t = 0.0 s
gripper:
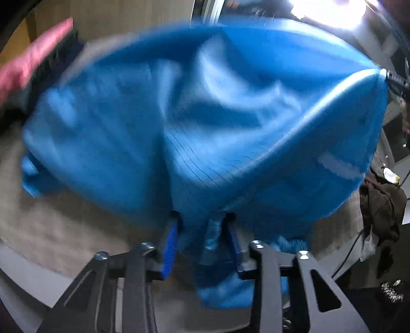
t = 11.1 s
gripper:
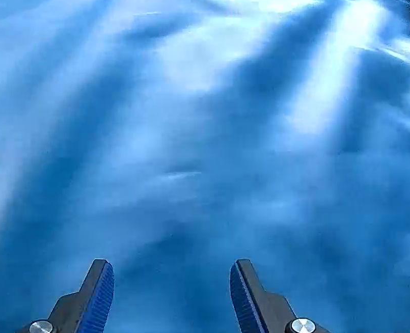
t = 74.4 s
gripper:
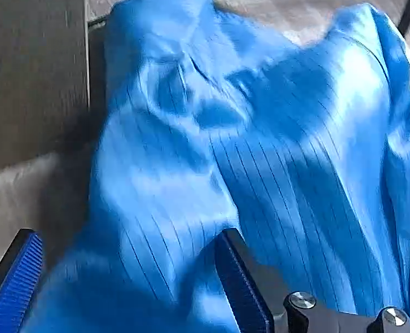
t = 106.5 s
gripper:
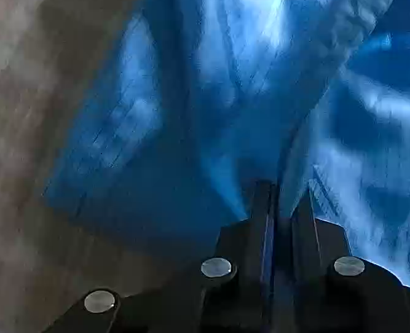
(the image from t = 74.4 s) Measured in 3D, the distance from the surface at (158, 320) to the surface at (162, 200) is 38 millimetres.
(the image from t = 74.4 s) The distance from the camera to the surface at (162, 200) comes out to 99 millimetres.
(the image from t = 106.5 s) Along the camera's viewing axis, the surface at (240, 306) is 75 millimetres out.
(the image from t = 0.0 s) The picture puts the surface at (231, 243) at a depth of 83 millimetres.
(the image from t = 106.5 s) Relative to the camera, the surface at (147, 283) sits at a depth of 171 millimetres.
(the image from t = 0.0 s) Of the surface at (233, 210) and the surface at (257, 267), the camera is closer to the surface at (257, 267).
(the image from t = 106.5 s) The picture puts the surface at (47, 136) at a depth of 165 millimetres.
